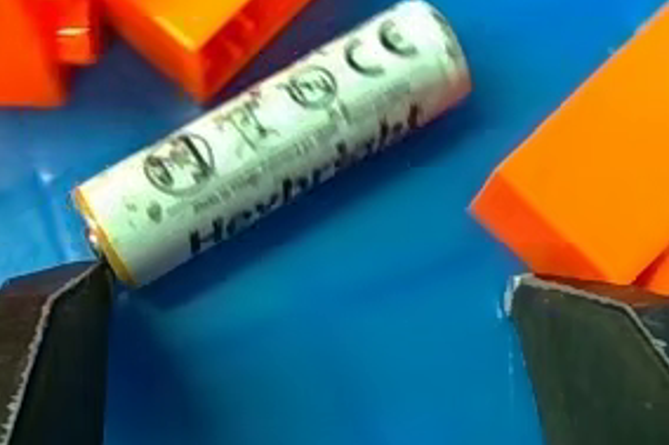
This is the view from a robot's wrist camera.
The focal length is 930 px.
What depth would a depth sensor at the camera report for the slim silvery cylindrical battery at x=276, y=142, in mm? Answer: 100
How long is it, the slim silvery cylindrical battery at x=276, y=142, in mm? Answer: 46
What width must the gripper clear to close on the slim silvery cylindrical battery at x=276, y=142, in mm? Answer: 13
